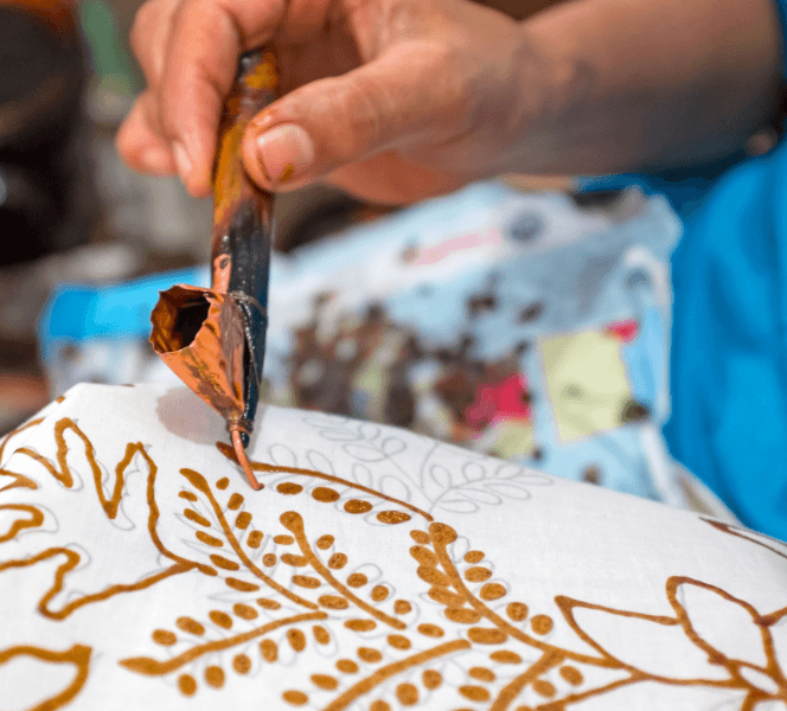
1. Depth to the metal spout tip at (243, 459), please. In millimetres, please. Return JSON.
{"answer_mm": 236}
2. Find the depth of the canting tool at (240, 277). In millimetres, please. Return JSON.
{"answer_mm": 251}
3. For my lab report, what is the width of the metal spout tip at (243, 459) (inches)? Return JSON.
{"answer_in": 0.1}
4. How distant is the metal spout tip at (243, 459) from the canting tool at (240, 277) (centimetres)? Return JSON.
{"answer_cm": 4.8}
